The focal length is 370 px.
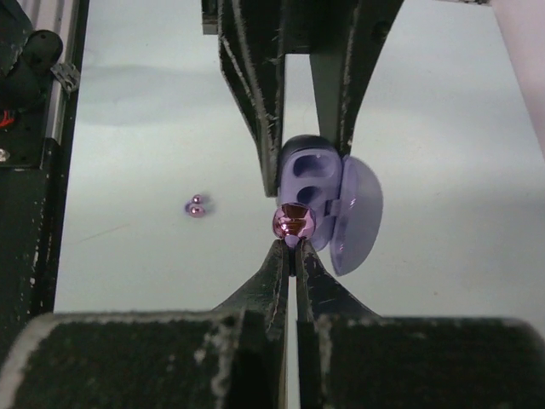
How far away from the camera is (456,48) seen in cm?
62.7

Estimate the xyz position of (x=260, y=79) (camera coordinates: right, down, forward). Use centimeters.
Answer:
(-0.5, -5.0, 14.9)

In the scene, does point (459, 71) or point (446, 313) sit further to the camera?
point (459, 71)

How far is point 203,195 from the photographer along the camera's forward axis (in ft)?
1.55

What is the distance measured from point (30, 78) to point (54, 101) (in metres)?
0.04

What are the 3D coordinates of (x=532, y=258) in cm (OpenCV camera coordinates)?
(37.9, 7.9, 50.6)

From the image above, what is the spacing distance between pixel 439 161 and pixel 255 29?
1.579 feet

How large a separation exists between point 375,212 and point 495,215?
46.2 centimetres

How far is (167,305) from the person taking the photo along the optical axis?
1.370 feet

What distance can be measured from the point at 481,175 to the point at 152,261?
487 mm

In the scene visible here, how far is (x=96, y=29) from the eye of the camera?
53.7 centimetres

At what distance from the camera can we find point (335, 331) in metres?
0.04

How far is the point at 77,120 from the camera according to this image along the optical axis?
48.5 cm

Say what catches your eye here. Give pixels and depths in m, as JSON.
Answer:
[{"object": "empty socket", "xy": [306, 167], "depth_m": 0.166}, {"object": "purple earbud", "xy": [294, 221], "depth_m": 0.145}]

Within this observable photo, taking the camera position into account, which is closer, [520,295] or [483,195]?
[520,295]

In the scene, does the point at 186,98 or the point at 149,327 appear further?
the point at 186,98

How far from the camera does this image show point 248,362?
36mm

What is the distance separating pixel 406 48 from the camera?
61.0 cm
